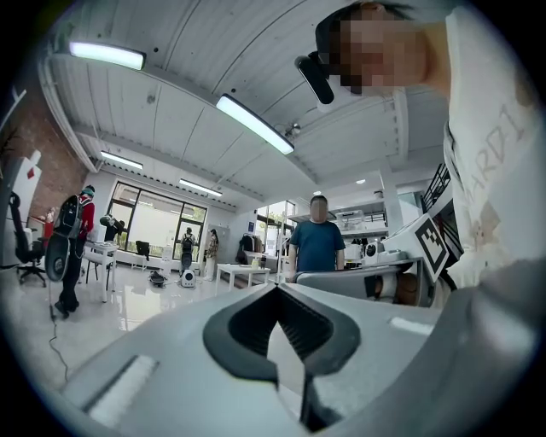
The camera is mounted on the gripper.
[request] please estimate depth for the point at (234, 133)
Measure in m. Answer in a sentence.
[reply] The depth of the point at (234, 133) is 1.90 m.
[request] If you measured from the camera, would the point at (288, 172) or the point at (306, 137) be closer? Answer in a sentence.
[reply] Looking at the point at (288, 172) and the point at (306, 137), the camera sits closer to the point at (306, 137).
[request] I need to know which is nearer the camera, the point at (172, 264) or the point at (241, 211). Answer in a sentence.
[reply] Of the point at (172, 264) and the point at (241, 211), nearest the camera position is the point at (172, 264).
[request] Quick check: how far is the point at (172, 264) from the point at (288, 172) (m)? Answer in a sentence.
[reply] The vector from the point at (172, 264) to the point at (288, 172) has a length of 4.59 m.
